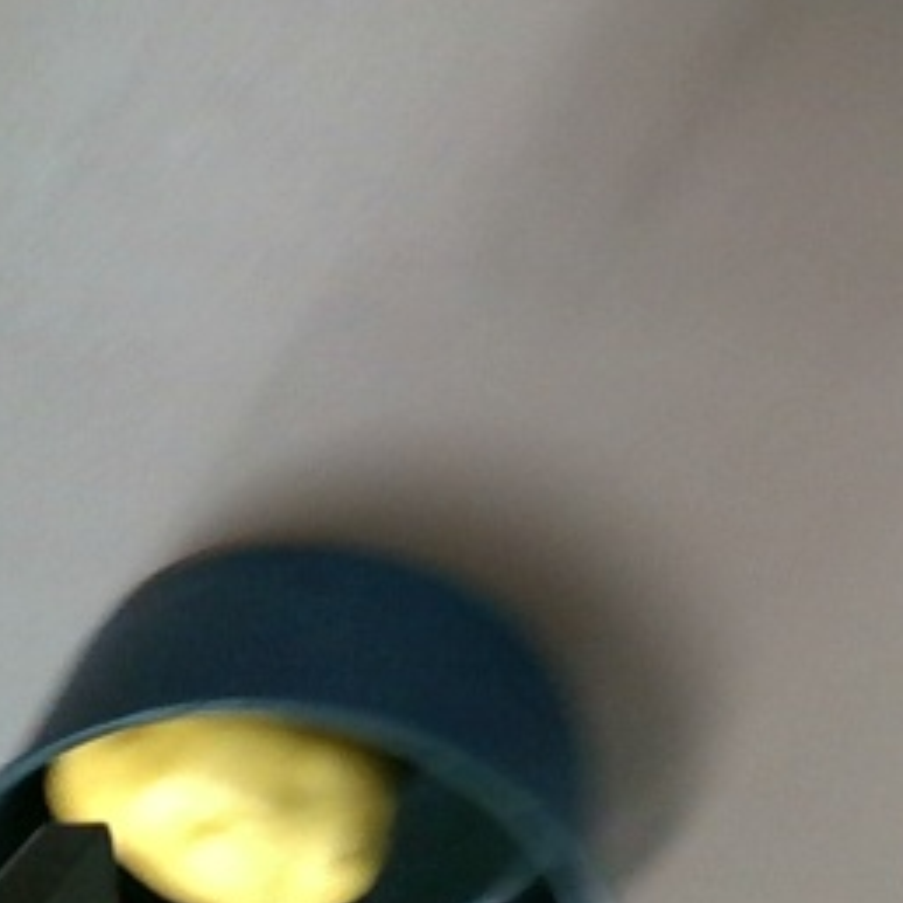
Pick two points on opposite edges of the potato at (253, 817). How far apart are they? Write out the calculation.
Actual size: about 8.8 cm
Edges: (54, 817), (393, 817)
Apparent size = 393 - 54 = 339 px
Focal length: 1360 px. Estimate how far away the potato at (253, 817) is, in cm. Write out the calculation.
Depth = focal length * actual size / apparent size = 1360 * 8.8 / 339 = 35.3 cm
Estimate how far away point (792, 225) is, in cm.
34.0
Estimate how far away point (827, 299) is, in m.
0.348
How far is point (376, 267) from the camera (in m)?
0.345
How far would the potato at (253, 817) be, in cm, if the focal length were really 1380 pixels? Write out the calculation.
Depth = focal length * actual size / apparent size = 1380 * 8.8 / 339 = 35.8 cm
